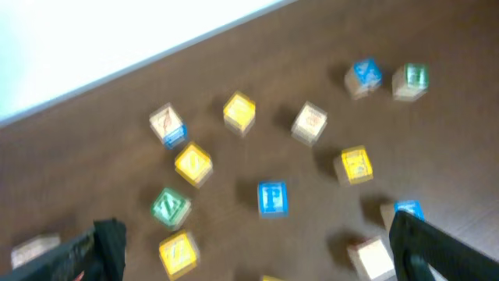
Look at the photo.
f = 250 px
[request] Sideways distance, fingertips to the yellow-edged block at (179, 254)?
[reply] It comes to 2.9 inches to the left.
[request] Tell me whether the jaws would still fall short of the yellow-edged block at (179, 254) once pushed 3 inches along their axis.
[reply] Yep
[request] In the end effector frame, what up/down move lines me up with the yellow-edged block at (179, 254)?
[reply] Looks like 6.1 inches down.
